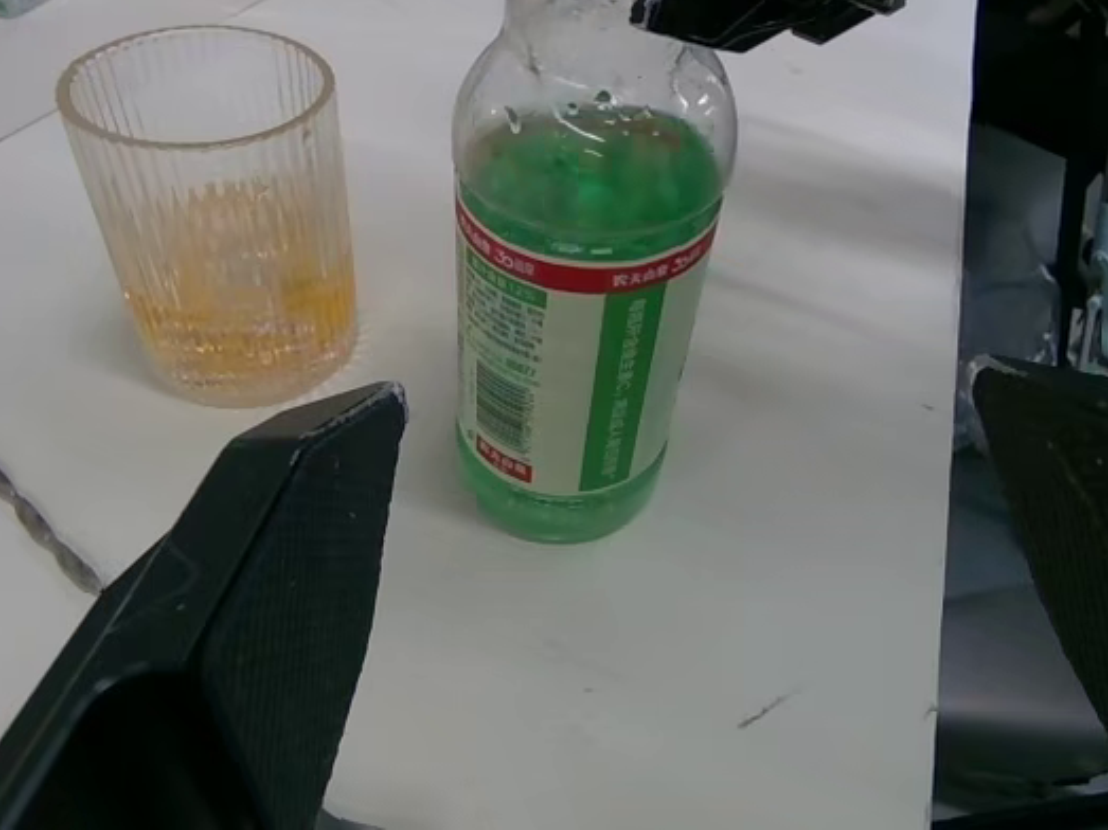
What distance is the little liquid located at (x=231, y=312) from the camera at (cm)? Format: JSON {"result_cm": 24.1}
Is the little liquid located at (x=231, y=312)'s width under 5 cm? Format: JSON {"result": false}
